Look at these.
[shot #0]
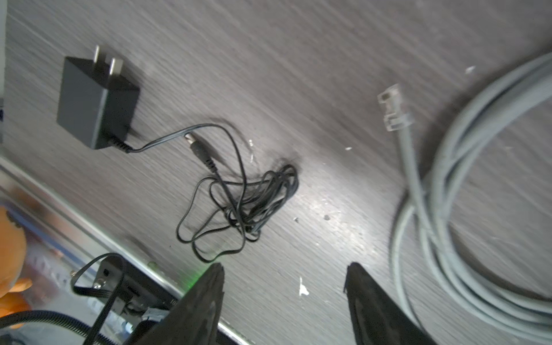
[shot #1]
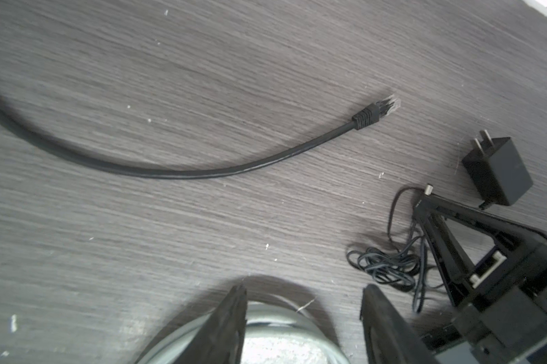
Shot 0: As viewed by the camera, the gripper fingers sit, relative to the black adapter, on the right.
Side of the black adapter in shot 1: right.
